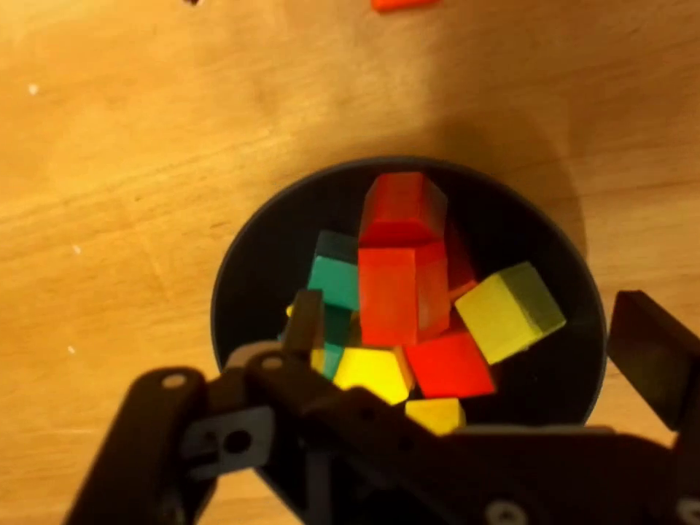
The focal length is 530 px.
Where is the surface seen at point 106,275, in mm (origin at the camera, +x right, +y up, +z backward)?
(-145, -8, -326)

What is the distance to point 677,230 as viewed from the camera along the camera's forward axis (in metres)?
0.249

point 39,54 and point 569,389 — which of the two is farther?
point 39,54

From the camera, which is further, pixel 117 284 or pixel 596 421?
pixel 117 284

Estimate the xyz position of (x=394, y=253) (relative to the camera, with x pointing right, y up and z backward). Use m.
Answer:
(0.018, 0.004, -0.210)

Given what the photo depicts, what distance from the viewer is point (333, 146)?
267 mm

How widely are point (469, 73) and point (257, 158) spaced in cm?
11.3

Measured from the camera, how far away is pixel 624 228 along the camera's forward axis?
25.4cm

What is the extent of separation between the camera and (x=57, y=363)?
0.361 m

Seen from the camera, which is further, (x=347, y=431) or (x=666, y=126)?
(x=666, y=126)

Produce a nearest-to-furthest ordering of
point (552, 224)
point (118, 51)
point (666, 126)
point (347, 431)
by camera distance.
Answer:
point (347, 431), point (552, 224), point (666, 126), point (118, 51)

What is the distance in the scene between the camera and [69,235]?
0.320 metres

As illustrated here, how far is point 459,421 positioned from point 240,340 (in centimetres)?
11.7

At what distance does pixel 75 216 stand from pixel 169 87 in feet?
0.327

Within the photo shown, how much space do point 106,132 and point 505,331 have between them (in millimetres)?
227

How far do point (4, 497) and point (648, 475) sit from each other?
48.9 cm

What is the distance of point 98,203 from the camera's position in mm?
307

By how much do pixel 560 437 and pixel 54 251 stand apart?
0.318m

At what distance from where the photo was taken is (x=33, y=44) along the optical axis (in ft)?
0.914

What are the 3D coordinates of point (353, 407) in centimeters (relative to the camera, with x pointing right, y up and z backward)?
(0.1, -2.5, -9.2)

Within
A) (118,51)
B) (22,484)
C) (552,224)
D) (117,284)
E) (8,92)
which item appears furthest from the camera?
(22,484)

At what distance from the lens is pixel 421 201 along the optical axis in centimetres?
23.1

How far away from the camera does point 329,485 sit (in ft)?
0.323
